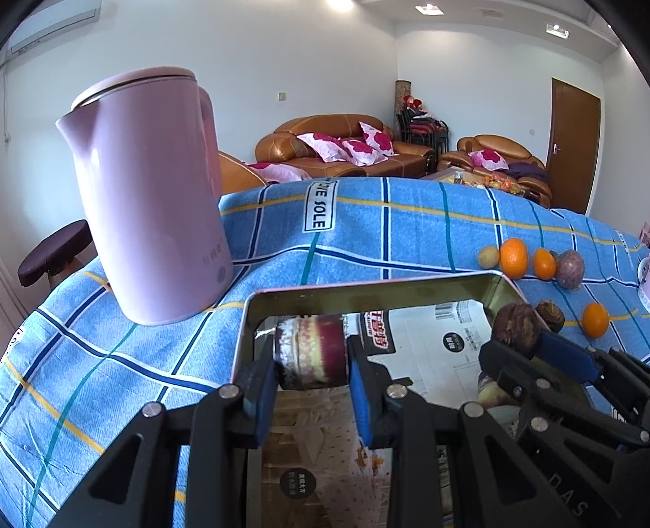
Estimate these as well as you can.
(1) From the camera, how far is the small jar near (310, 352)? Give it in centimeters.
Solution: 9.5 centimeters
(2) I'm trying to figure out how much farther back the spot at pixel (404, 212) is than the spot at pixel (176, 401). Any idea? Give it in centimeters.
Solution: 15.8 centimeters
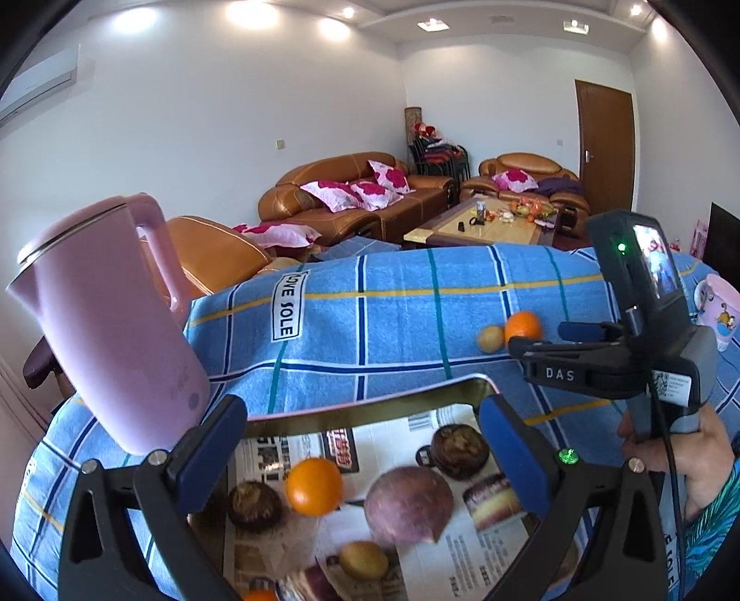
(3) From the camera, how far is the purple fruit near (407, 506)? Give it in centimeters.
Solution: 11.4 centimeters
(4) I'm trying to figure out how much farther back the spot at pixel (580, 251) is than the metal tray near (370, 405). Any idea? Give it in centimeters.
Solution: 12.4 centimeters
